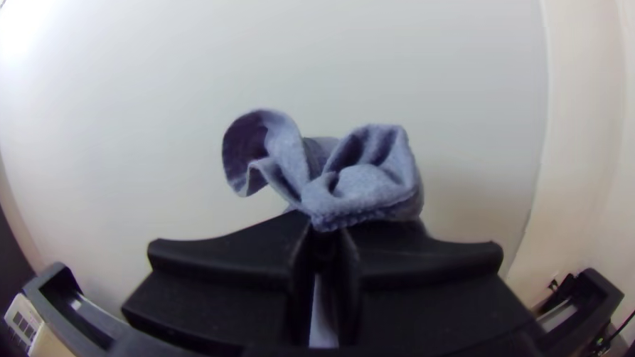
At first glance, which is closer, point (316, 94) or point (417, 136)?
point (316, 94)

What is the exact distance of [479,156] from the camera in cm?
37.2

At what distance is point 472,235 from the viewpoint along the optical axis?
452 millimetres

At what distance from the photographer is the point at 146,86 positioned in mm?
289

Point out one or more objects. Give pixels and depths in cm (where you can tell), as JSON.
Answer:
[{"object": "blue-grey t-shirt", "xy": [362, 184]}, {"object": "white basket", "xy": [21, 320]}, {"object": "pale wall", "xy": [441, 46], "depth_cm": 28.8}]

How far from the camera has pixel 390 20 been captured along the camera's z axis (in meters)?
0.270

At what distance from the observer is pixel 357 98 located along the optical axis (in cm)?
31.7

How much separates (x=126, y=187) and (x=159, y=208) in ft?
0.268

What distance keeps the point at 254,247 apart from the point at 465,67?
1.301 ft

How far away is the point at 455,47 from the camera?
0.288 m

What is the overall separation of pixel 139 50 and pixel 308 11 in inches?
10.57

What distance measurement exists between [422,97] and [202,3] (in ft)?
1.140

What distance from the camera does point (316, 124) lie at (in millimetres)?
329

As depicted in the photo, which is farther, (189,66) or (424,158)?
(424,158)

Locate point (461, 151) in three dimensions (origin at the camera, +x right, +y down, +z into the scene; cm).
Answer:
(24.4, -4.0, 36.3)

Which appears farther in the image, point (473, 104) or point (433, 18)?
point (473, 104)

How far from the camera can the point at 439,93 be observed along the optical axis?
12.55 inches

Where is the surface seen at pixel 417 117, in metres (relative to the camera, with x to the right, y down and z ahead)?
(0.148, -0.088, 0.334)
